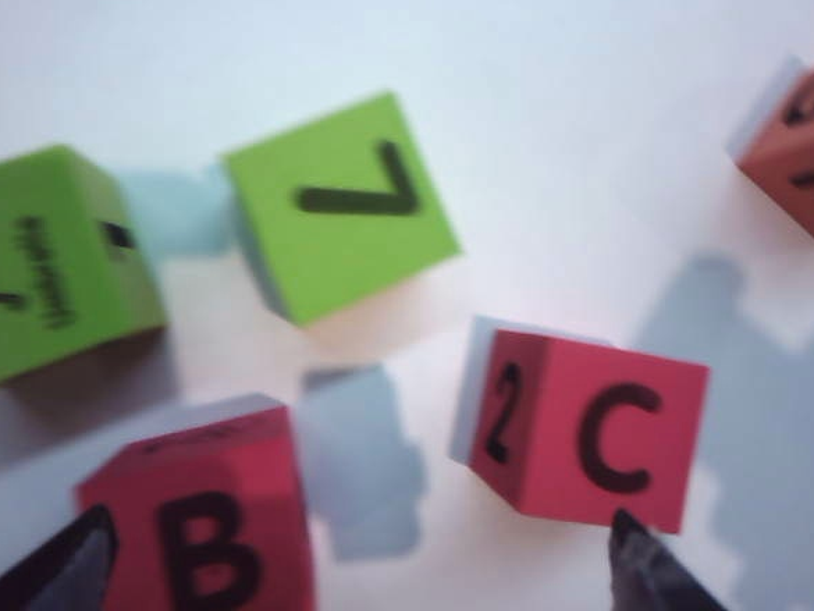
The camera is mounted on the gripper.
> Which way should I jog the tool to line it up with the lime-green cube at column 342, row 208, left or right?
left
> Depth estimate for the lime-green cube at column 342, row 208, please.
16.6 cm
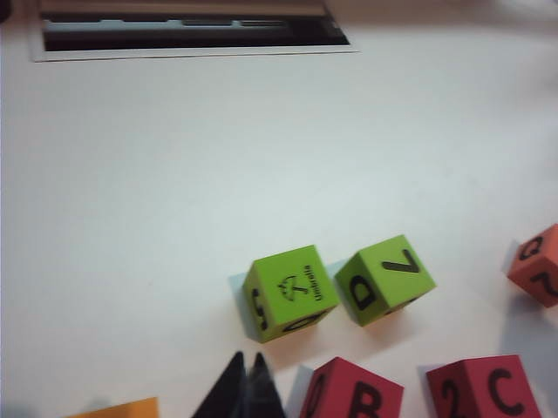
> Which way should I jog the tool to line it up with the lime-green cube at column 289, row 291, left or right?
right
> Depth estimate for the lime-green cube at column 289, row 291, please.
28.4 cm
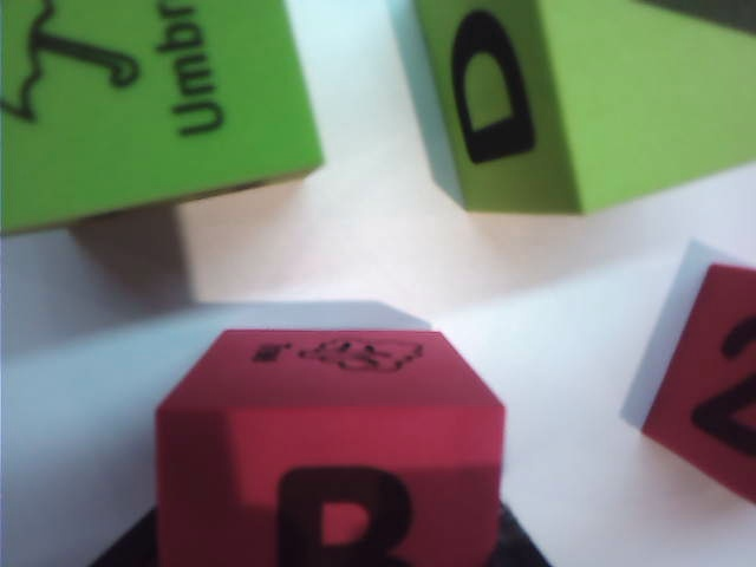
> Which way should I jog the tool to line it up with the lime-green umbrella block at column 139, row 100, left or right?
left
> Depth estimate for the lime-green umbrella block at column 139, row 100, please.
6.8 cm
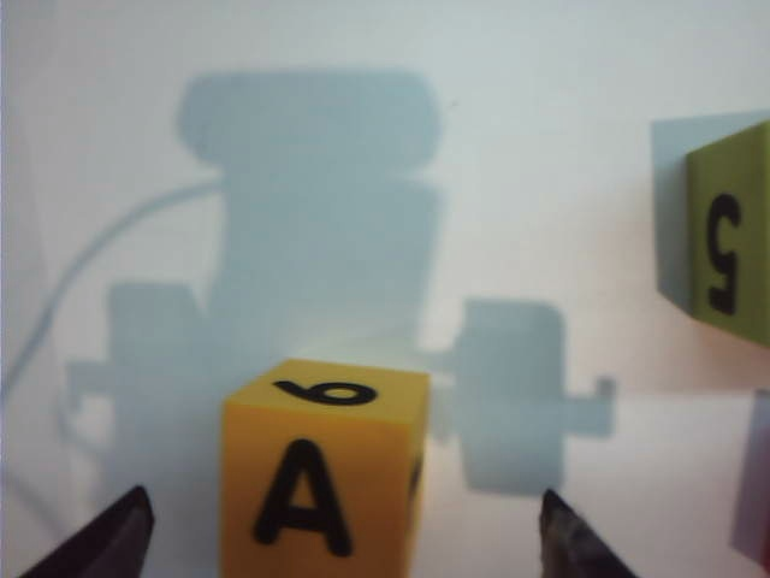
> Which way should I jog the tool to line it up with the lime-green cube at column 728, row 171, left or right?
right
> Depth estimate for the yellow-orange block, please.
13.9 cm
